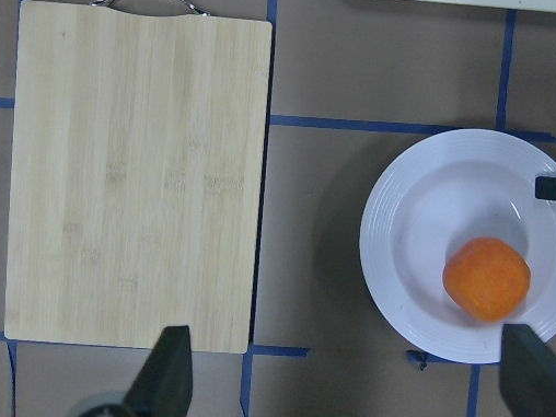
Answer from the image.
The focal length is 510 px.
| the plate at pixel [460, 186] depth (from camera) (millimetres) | 513 |
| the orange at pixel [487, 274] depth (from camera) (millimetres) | 466 |
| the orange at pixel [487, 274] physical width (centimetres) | 7 |
